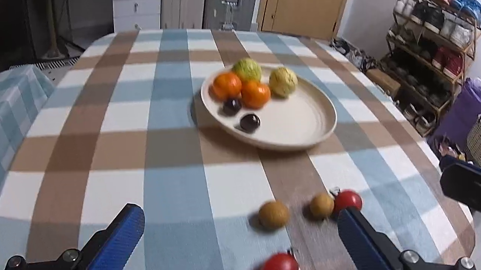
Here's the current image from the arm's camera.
[INFO] the brown fruit @ <274, 214> breadth: 3.6 cm.
[INFO] measured depth of the yellow fruit @ <283, 82>: 40.6 cm.
[INFO] the green fruit @ <247, 69> to the yellow fruit @ <283, 82> dist: 7.0 cm.
[INFO] the yellow fruit @ <283, 82> physical width: 5.4 cm.
[INFO] the green fruit @ <247, 69> measured width: 5.4 cm.
[INFO] further back: the cream plate or the checked worktop: The cream plate.
